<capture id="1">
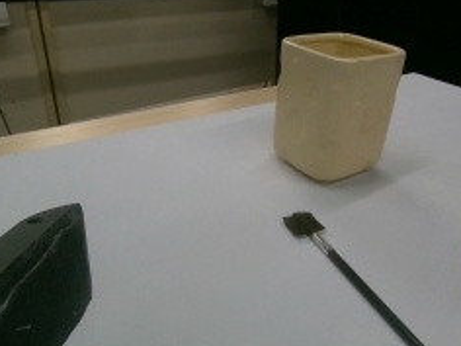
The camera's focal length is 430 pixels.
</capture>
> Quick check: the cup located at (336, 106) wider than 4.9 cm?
yes
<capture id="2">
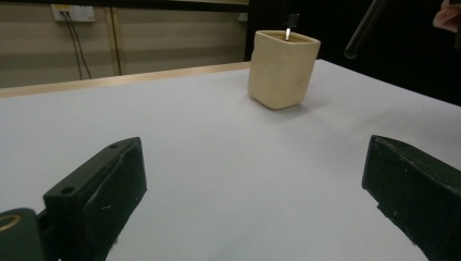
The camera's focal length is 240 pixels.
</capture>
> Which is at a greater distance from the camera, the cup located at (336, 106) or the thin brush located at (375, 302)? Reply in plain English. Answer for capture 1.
The cup is farther.
